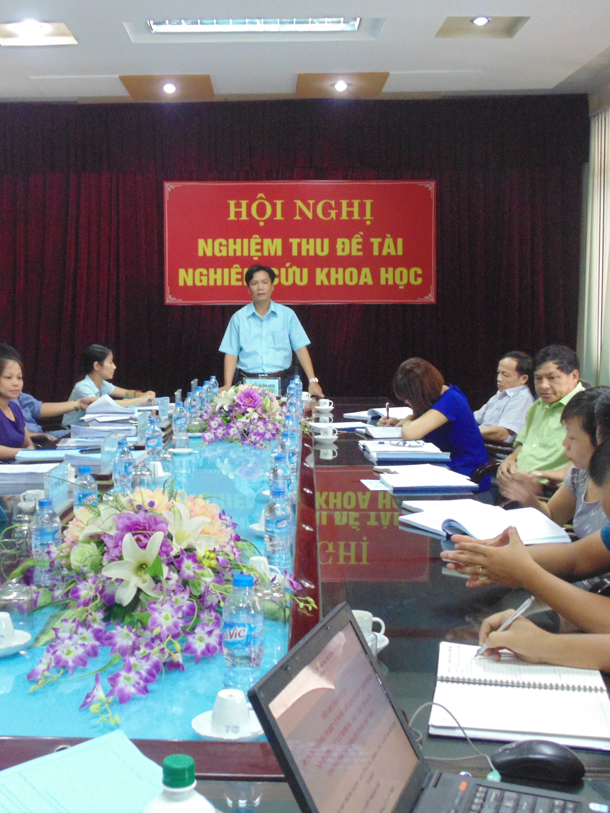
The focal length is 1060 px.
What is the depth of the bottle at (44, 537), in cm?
238.1
